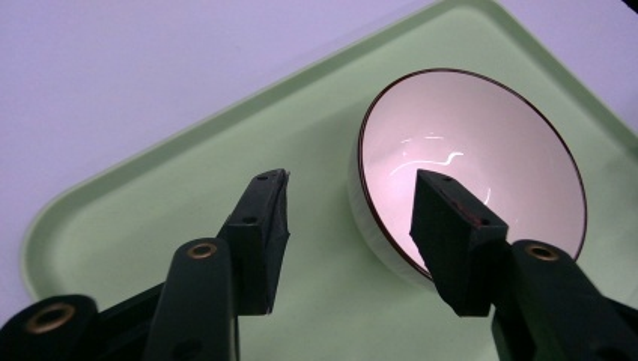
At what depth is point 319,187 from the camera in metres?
0.202

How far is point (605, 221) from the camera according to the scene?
235mm

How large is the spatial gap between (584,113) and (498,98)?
0.505 ft

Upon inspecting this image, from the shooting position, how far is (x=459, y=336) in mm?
187

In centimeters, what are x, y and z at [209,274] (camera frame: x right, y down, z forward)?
(-2.1, 1.8, 6.3)

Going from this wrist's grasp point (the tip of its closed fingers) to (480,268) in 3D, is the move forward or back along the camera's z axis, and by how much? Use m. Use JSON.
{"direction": "back", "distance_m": 0.039}

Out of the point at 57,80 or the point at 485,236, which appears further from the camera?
the point at 57,80

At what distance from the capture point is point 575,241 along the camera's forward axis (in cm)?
14.9

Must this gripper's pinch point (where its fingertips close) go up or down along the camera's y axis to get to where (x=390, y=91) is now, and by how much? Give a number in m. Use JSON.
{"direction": "up", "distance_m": 0.052}

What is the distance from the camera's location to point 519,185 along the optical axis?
181 mm

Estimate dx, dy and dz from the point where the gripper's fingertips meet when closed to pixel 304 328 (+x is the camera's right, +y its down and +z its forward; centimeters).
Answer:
(-1.7, 7.1, 5.9)

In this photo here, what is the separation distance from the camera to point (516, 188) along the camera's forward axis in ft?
0.597

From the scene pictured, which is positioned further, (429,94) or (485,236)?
(429,94)

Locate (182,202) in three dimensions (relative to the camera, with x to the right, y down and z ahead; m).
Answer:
(-0.076, 0.012, 0.183)

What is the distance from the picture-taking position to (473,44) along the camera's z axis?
0.273 metres

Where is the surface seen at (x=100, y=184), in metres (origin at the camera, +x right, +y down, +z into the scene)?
(-0.115, 0.002, 0.171)

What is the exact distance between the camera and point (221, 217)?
18.4cm

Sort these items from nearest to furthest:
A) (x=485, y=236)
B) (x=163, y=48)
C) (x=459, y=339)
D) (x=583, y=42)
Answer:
(x=485, y=236) → (x=459, y=339) → (x=163, y=48) → (x=583, y=42)

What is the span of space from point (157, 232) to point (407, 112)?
15.2cm

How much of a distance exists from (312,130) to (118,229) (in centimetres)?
12.5

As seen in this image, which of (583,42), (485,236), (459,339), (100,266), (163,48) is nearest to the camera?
(485,236)

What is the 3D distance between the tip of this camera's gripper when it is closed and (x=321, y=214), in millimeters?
84

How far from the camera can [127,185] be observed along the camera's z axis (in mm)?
179

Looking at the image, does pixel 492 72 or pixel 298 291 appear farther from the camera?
pixel 492 72

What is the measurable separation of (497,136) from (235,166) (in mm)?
153

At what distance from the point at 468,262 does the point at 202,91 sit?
0.630 ft

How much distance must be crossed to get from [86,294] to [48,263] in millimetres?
23
